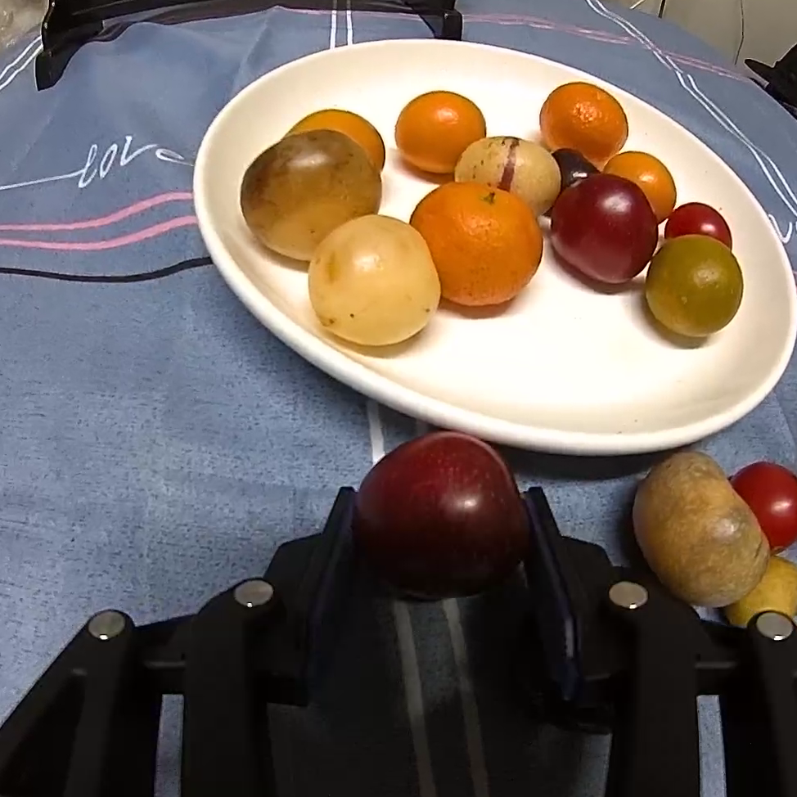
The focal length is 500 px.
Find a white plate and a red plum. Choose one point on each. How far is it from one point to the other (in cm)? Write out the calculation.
White plate: at (724, 375), depth ≈ 15.8 cm
Red plum: at (439, 507), depth ≈ 9.4 cm
Offset in the image plane ≈ 10.4 cm
Depth offset = 15.8 − 9.4 = 6.4 cm
Total distance = √(offset in the image plane² + depth offset²) = √(10.4² + 6.4²) = 12.2 cm
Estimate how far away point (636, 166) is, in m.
0.195
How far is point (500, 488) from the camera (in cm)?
10.0
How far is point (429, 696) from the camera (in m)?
0.105
